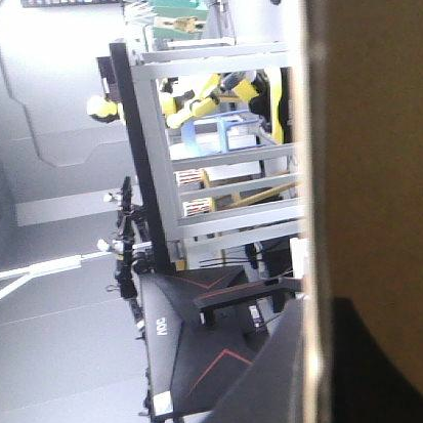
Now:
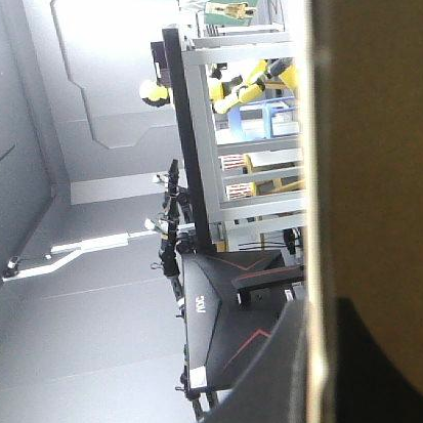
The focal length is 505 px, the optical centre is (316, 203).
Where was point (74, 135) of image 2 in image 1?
[18, 155]
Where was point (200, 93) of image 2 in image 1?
[151, 108]
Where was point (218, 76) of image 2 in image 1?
[169, 90]
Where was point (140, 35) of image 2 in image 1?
[86, 49]
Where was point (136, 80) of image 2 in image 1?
[83, 96]
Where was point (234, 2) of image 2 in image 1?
[183, 16]
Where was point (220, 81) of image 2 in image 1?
[172, 95]
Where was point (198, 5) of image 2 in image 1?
[145, 19]
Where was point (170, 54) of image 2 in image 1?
[118, 69]
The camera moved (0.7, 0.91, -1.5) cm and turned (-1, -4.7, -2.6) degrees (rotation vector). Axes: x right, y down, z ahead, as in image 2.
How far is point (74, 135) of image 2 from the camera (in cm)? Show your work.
Same point in image 1: (18, 155)
Lens distortion: small
With the camera's turn undone = (18, 155) rotated by (1, 4.7, 2.6) degrees = (73, 136)
Disparity in x = 73 - 74 = -1 px, too small to triangulate
Estimated depth: about 509.3 cm
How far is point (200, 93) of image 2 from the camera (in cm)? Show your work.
Same point in image 1: (151, 108)
Lens distortion: small
With the camera's turn undone = (151, 108) rotated by (1, 4.7, 2.6) degrees = (200, 95)
Disparity in y = 95 - 93 = 2 px, too small to triangulate
Estimated depth: about 148.2 cm
